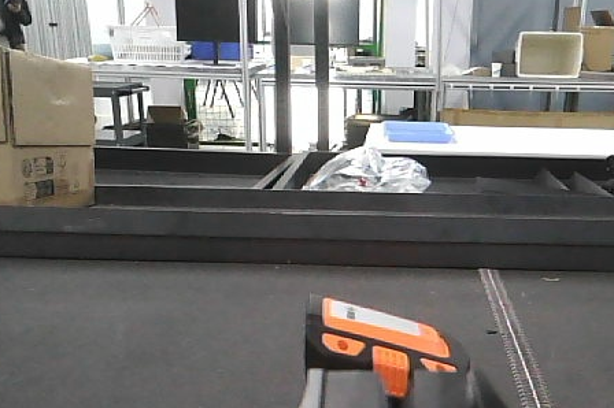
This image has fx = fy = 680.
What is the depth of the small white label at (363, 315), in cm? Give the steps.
Physical span ≈ 5.8 cm
Endpoints: (331, 307), (420, 329)
Span in the image = √((420 - 331)² + (329 - 307)²) = 92 px
Distance = focal length × physical span / span in the image = 680 × 5.8 / 92 = 42.9 cm
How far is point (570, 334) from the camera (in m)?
0.78
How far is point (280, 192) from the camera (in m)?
1.23
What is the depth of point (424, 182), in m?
1.78
